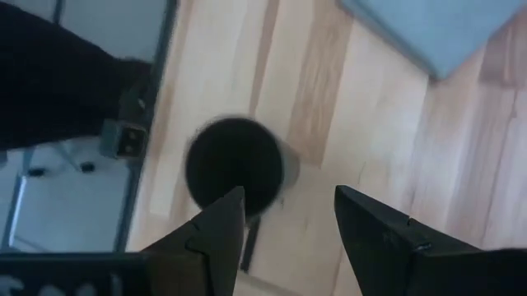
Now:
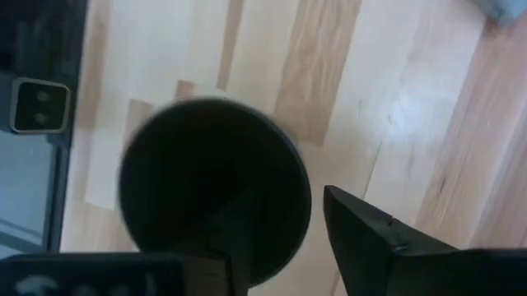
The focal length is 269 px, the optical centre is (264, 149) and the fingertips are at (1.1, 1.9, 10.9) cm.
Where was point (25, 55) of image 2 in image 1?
[125, 109]
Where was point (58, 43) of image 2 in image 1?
[143, 101]
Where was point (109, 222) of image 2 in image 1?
[164, 228]
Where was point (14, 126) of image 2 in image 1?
[116, 153]
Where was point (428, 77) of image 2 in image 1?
[393, 115]
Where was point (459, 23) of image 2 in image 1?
[410, 80]
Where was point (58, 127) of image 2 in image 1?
[137, 156]
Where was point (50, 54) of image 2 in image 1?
[138, 109]
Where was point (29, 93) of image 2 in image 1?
[125, 133]
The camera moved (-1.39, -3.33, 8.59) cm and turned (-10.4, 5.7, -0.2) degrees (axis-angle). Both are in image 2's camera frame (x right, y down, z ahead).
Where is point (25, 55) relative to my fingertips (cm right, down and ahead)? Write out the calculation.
Match in image 1: (125, 109)
Lens distortion: small
Corrected for the turn = (125, 109) rotated by (10.4, -5.7, 0.2) degrees = (82, 52)
Disparity in x = 82 - 25 = 57 px
Pixels from centre = 82 - 264 = -182 px
Depth = (focal length · move right - pixels from centre · move ahead) / disparity = (269 · (-1.39) - (-182) · 8.59) / 57 = (-373.91 - (-1563.38)) / 57 = 1189.47 / 57 = 20.9 cm
Right of the camera ≈ -18.8 cm
Down from the camera ≈ -7.4 cm
Offset = (right, down, depth) - fingertips = (-18.8, -7.4, 20.9) - (1.1, 1.9, 10.9) = (-19.9, -9.3, 10.0) cm
Between the fingers? no
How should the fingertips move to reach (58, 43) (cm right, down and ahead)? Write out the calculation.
Match in image 1: (143, 101)
Lens distortion: small
Corrected for the turn = (143, 101) rotated by (10.4, -5.7, 0.2) degrees = (102, 44)
Disparity in x = 102 - 58 = 44 px
Pixels from centre = 102 - 264 = -162 px
Depth = (focal length · move right - pixels from centre · move ahead) / disparity = (269 · (-1.39) - (-162) · 8.59) / 44 = (-373.91 - (-1391.58)) / 44 = 1017.67 / 44 = 23.1 cm
Right of the camera ≈ -17.9 cm
Down from the camera ≈ -9.3 cm
Offset = (right, down, depth) - fingertips = (-17.9, -9.3, 23.1) - (1.1, 1.9, 10.9) = (-19.0, -11.2, 12.2) cm
Between the fingers? no
